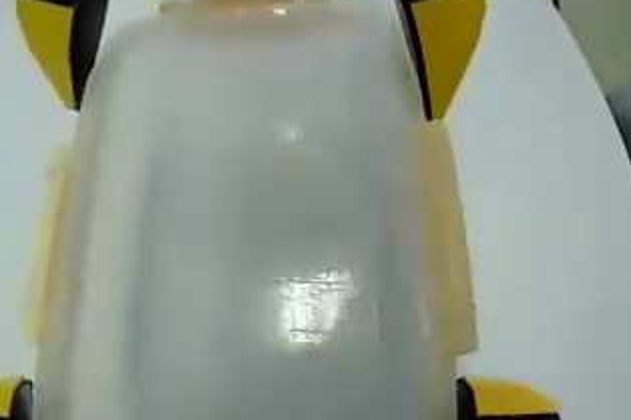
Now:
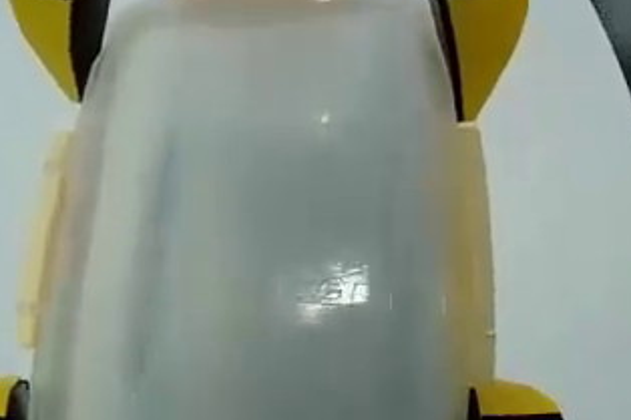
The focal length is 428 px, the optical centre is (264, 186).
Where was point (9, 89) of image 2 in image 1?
out of view
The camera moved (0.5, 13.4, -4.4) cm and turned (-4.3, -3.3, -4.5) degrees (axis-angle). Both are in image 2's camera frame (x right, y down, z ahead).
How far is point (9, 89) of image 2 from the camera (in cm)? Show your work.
In image 1: out of view, so can't triangulate
Depth by eye ≈ 23.4 cm
